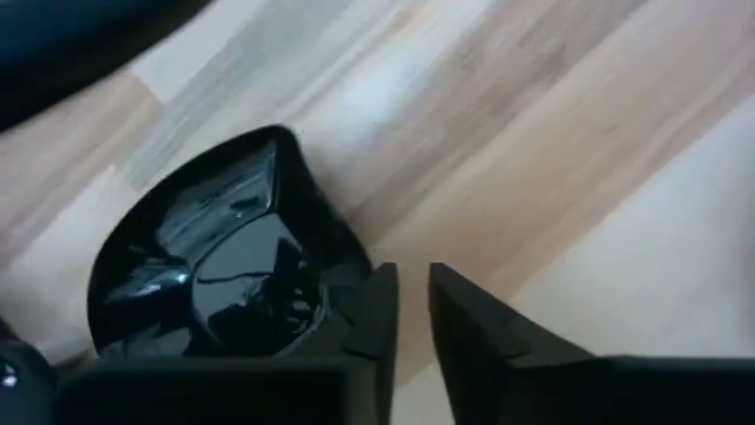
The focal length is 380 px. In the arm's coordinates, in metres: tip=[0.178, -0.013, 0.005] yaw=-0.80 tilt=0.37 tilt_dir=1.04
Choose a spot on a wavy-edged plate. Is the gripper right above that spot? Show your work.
Wavy-edged plate: pixel (218, 266)
Going straight down, the gripper lands at: (416, 272)
Gap right in the image ≈ -0.052 m
Gap up in the image ≈ 0.006 m
Image right, in the arm's axes = (cos(yaw), sin(yaw)) = (cos(-0.80), sin(-0.80)) = (0.697, -0.717)
Image up, in the arm's axes = (-sin(yaw), cos(yaw)) = (0.717, 0.697)
Move = gap right × image right + gap up × image up = -0.052 × (0.697, -0.717) + 0.006 × (0.717, 0.697) = (-0.032, 0.041) m
Goal = tip + move = (0.178, -0.013) + (-0.032, 0.041) = (0.146, 0.028) m
Length of the move = √((-0.032)² + 0.041²) = 0.052 m
Lined up (within 0.02 m)? 0.052 ≥ 0.02, so no
